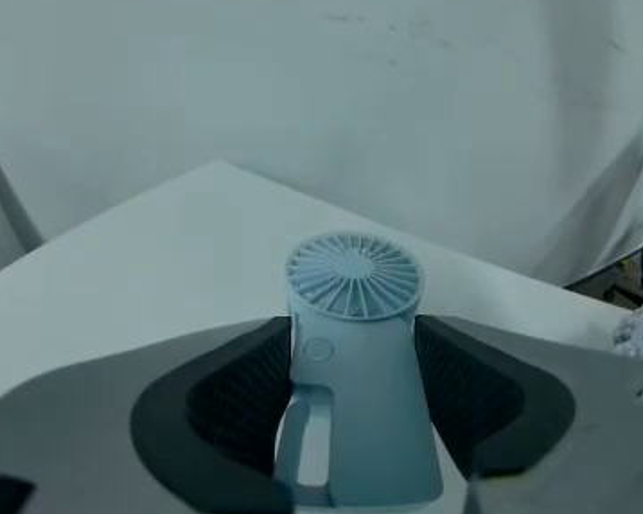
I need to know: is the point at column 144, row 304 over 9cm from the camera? Yes
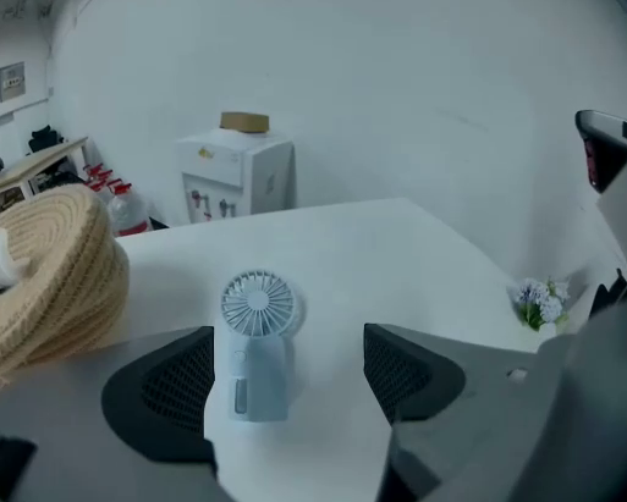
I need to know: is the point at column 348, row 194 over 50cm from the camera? Yes
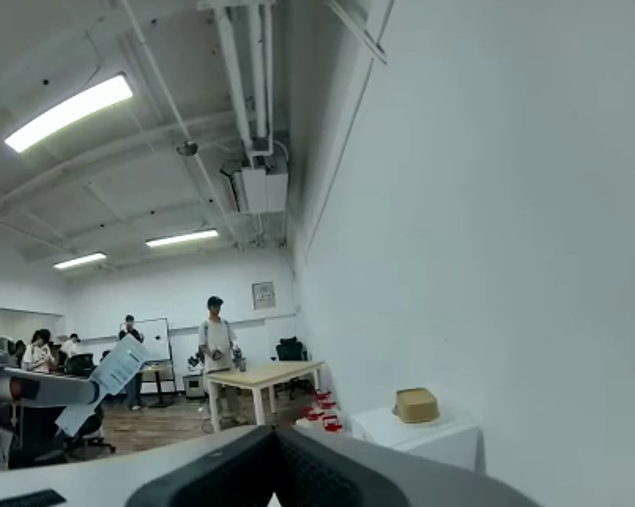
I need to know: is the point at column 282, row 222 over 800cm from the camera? No
